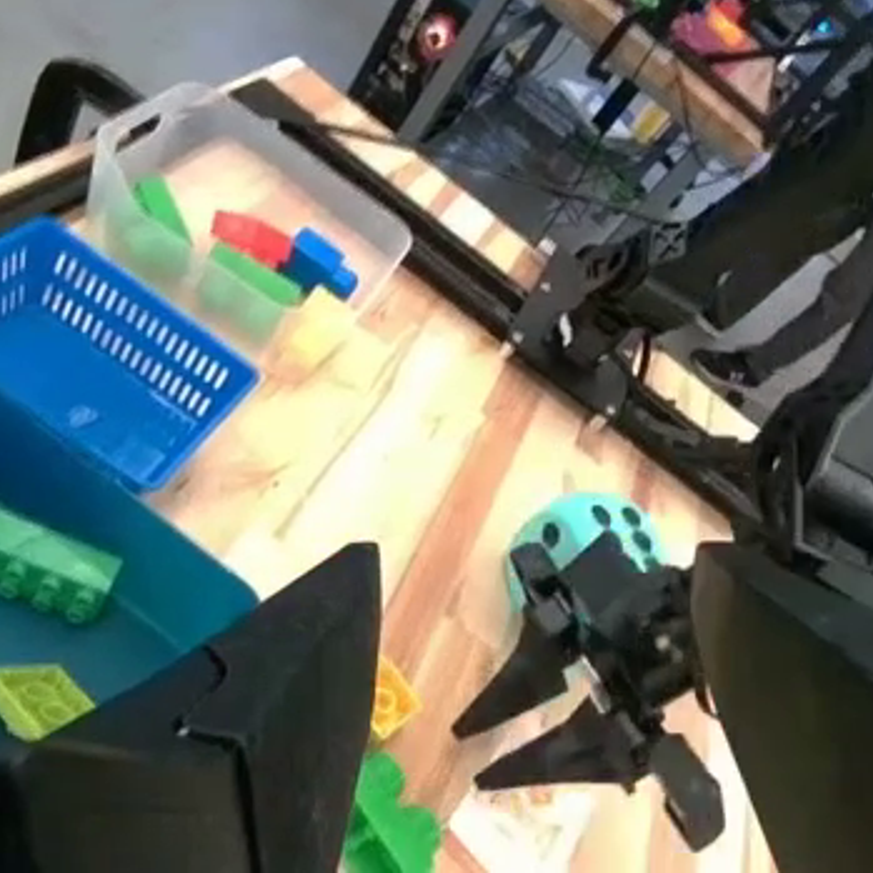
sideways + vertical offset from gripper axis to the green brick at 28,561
21.1 cm left, 12.3 cm down

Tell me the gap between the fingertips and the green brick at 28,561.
33.0 cm

